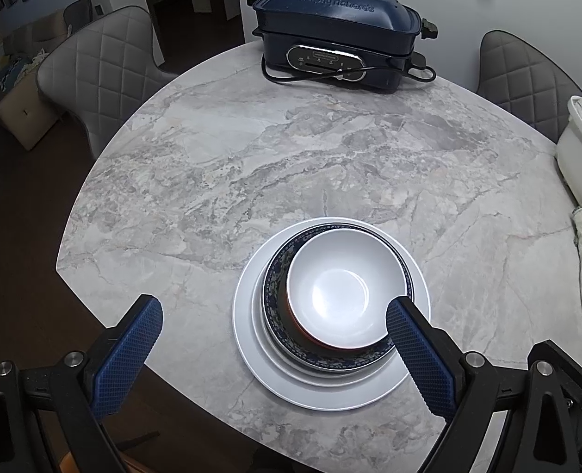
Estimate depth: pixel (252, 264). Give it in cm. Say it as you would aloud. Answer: thirty-three centimetres
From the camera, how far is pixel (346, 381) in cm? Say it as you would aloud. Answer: twenty-six centimetres
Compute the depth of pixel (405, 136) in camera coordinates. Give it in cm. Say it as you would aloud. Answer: forty-seven centimetres
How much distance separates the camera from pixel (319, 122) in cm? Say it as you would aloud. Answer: forty-eight centimetres
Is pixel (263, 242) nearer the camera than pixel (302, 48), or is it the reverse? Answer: pixel (263, 242)
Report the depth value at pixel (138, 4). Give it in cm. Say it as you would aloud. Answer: one hundred thirty-four centimetres
